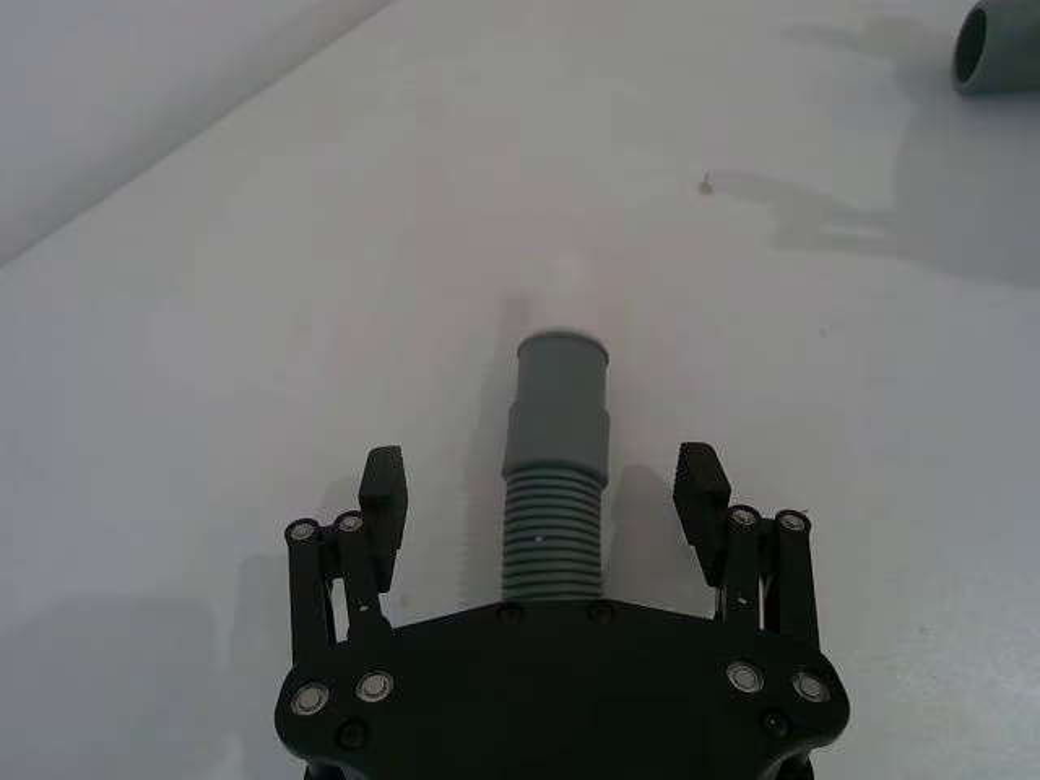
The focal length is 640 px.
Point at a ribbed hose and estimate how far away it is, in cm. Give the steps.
Location: (550, 545)
Edges: (504, 533), (598, 533)
Size in the image = 598 − 504 = 94 px
Actual size ≈ 2.2 cm
Depth = focal length × actual size / size in the image = 640 × 2.2 / 94 = 15.0 cm
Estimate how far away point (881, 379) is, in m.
0.192
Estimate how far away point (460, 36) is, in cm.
30.1
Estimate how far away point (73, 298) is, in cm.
24.1
